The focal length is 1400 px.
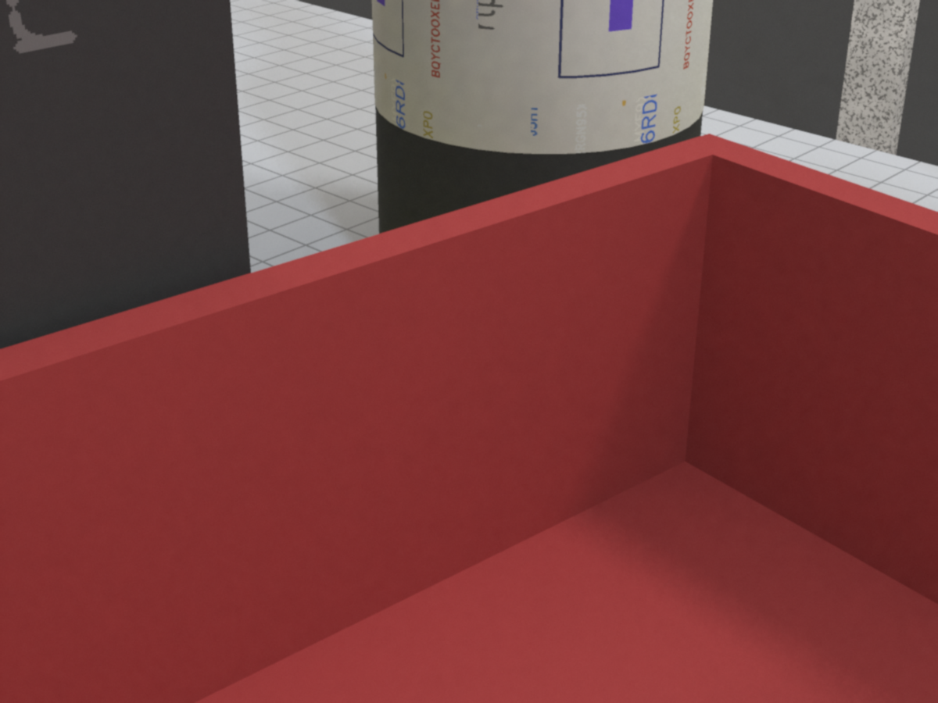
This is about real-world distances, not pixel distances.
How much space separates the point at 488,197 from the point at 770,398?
0.089 meters

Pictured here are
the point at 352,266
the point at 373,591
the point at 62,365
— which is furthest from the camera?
the point at 373,591

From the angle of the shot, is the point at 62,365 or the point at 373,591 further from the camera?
the point at 373,591

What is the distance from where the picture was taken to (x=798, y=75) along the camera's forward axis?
3.551m

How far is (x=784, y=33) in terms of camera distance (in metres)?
3.900

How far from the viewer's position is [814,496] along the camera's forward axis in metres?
0.232

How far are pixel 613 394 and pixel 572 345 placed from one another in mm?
16

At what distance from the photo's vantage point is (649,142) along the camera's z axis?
298 mm

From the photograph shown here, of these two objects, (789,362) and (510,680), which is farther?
(789,362)

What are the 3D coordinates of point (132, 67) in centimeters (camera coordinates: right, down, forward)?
(-4.1, -3.5, 17.0)

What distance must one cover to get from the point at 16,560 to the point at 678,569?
4.16 inches

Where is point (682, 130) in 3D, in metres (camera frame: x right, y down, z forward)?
(0.046, -0.048, 0.305)

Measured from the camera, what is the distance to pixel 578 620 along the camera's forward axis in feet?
0.704

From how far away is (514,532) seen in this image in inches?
9.07

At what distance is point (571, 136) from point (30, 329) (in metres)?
0.145

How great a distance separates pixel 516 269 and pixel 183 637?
71 mm

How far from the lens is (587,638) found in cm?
21.1

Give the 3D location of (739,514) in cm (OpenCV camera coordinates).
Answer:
(4.6, 2.8, 24.0)

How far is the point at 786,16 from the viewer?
13.367 feet

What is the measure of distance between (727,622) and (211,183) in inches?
4.01

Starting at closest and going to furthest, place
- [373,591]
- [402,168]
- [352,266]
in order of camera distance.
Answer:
[352,266], [373,591], [402,168]

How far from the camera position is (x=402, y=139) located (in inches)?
12.06

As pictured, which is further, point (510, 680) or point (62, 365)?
point (510, 680)
